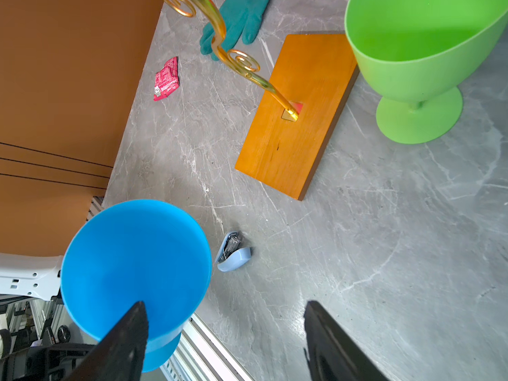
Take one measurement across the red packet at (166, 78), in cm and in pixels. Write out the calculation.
Actual size: about 8.6 cm
Edge pixels: (166, 97), (168, 60)
Size in the image = sqrt((168 - 166)^2 + (97 - 60)^2) = 37 px
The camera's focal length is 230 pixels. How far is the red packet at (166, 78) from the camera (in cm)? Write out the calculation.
Depth = focal length * actual size / size in the image = 230 * 8.6 / 37 = 53.5 cm
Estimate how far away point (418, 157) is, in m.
0.251
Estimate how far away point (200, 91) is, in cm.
49.7
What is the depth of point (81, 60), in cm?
61.4
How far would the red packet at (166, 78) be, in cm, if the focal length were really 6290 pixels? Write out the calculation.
Depth = focal length * actual size / size in the image = 6290 * 8.6 / 37 = 1462.0 cm
